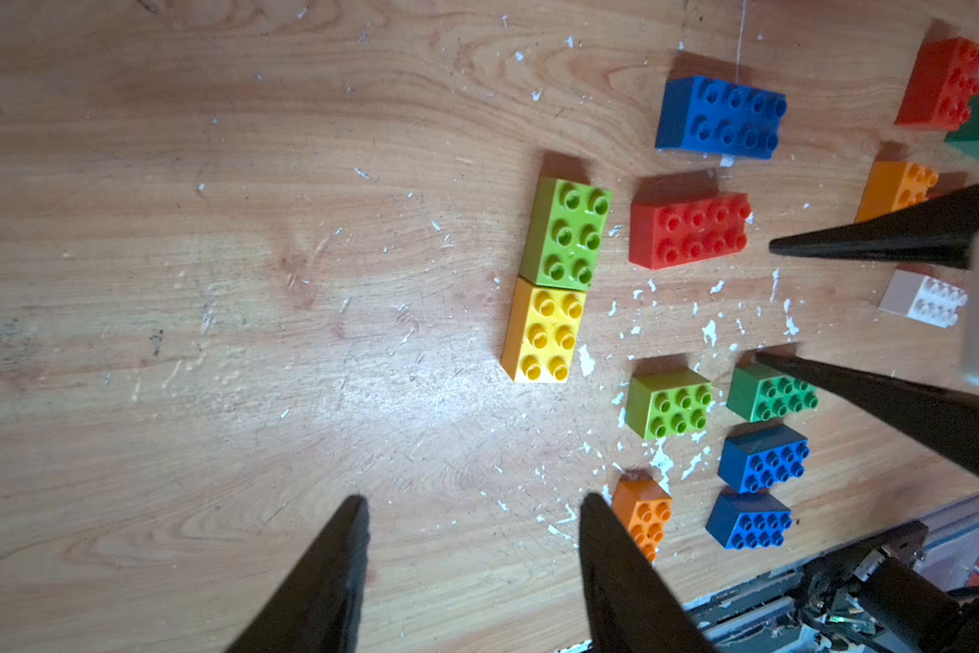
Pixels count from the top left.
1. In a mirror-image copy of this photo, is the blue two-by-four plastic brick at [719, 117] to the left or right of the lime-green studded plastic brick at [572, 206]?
left
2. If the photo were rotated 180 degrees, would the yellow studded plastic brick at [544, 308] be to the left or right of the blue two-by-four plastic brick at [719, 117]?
right
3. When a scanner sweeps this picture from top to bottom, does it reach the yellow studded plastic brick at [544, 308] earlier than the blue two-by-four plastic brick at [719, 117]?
no
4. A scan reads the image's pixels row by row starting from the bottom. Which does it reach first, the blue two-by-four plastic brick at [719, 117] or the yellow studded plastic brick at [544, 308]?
the yellow studded plastic brick
